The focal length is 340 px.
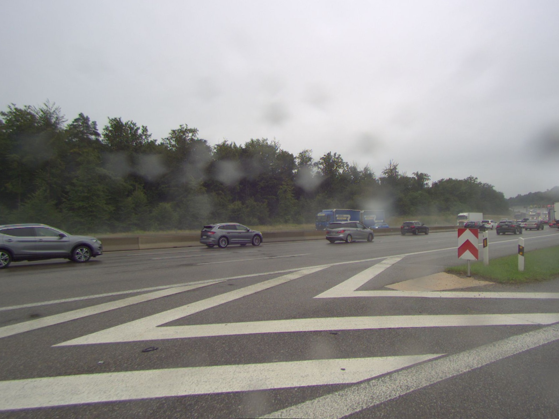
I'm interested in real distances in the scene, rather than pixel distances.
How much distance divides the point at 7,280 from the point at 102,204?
54.2 meters

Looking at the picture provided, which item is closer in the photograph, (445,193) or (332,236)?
(445,193)

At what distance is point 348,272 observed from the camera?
350 inches

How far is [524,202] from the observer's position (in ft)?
27.4

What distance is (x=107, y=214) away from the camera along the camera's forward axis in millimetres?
67698

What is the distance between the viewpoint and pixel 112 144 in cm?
7685

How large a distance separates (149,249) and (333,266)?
1652 cm

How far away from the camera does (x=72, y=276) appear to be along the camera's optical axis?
934 centimetres

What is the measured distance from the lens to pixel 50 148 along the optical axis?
237ft

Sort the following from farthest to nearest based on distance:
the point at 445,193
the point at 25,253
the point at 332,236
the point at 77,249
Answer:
1. the point at 332,236
2. the point at 77,249
3. the point at 25,253
4. the point at 445,193

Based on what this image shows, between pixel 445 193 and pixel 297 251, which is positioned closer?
pixel 445 193

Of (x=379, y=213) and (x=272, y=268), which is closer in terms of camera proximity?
(x=272, y=268)

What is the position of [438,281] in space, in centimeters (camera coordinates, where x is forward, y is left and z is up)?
(828, -381, -166)

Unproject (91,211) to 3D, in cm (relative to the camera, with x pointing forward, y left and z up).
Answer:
(6152, 3376, -41)

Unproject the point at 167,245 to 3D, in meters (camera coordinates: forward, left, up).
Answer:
(23.46, 7.64, -2.40)

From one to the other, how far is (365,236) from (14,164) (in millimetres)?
76140

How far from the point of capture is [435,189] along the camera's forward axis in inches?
351

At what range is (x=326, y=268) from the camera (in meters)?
9.67

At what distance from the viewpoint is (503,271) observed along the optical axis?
334 inches

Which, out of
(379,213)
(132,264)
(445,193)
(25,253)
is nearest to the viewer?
(445,193)

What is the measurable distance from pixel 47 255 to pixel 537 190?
53.8 feet

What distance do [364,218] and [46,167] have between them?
66.3 metres

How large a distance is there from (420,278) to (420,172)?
9.13ft
